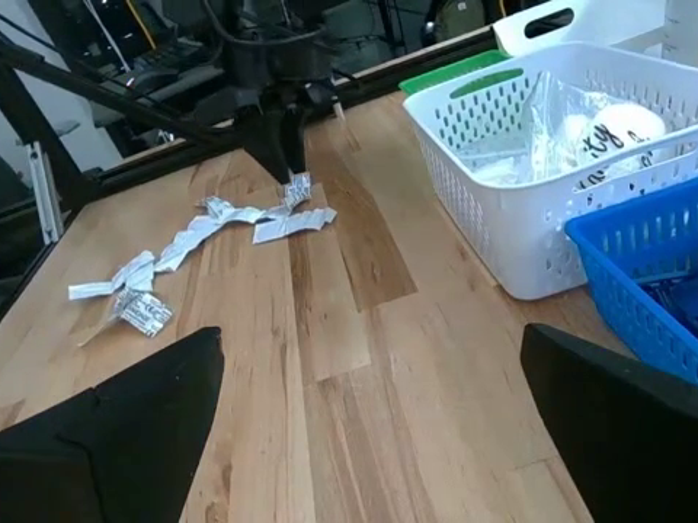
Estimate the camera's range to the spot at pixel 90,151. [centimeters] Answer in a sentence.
The camera is separated from the spot at pixel 90,151 by 216.0 cm.
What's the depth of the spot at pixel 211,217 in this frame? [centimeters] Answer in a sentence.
From where the picture was taken, the spot at pixel 211,217 is about 51.7 cm away.
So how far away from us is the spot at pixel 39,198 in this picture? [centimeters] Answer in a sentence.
The spot at pixel 39,198 appears at a camera distance of 64.8 cm.
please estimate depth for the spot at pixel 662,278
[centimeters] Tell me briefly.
The depth of the spot at pixel 662,278 is 25.6 cm.
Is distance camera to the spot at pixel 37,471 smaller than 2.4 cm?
Nope.
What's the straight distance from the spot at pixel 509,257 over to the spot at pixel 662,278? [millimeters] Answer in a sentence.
The real-world distance between the spot at pixel 509,257 and the spot at pixel 662,278 is approximately 81 mm.
